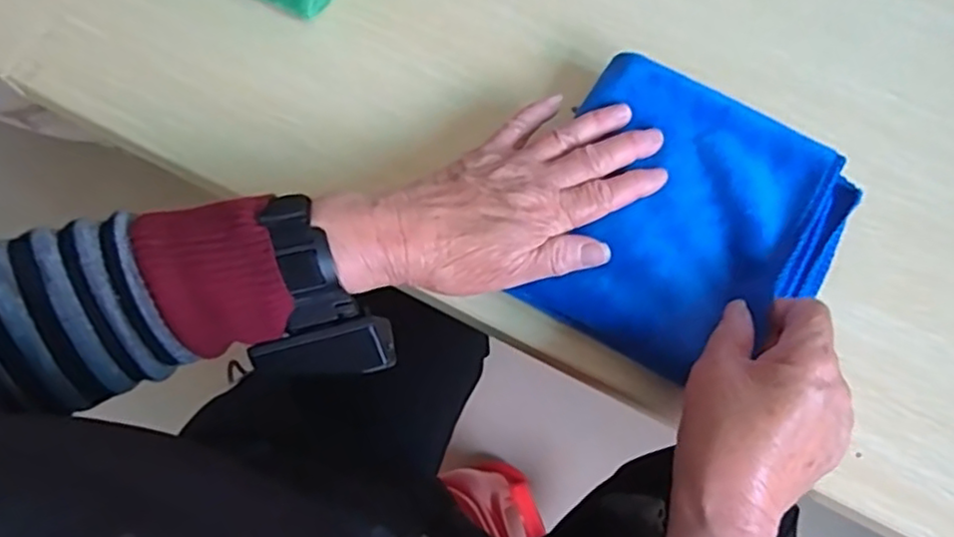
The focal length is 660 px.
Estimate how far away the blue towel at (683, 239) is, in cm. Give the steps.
Edge pixels: (575, 111), (839, 242)
Actual span ≈ 16.8 cm
Apparent span = √((839 − 575)² + (242 − 111)²) = 295 px
Distance = focal length × actual span / apparent span = 660 × 16.8 / 295 = 37.6 cm
